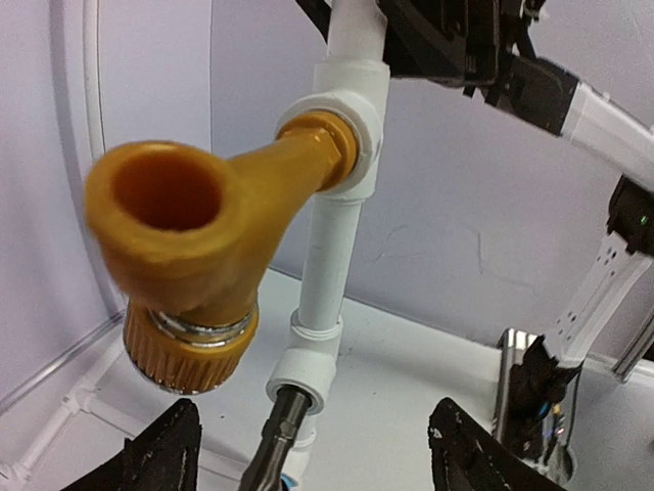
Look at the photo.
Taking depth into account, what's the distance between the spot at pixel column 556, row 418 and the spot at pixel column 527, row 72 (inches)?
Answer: As the crow flies, the spot at pixel column 556, row 418 to the spot at pixel column 527, row 72 is 21.1 in.
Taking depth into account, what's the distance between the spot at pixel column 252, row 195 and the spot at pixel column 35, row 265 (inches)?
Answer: As the crow flies, the spot at pixel column 252, row 195 to the spot at pixel column 35, row 265 is 23.8 in.
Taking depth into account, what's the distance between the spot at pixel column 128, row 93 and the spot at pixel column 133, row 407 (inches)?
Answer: As the crow flies, the spot at pixel column 128, row 93 to the spot at pixel column 133, row 407 is 21.3 in.
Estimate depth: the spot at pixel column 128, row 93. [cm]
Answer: The distance from the camera to the spot at pixel column 128, row 93 is 53.2 cm.
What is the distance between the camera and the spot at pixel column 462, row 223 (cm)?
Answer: From where the picture was taken, the spot at pixel column 462, row 223 is about 60.0 cm away.
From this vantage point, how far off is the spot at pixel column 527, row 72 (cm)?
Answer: The z-distance from the camera to the spot at pixel column 527, row 72 is 20.9 cm.
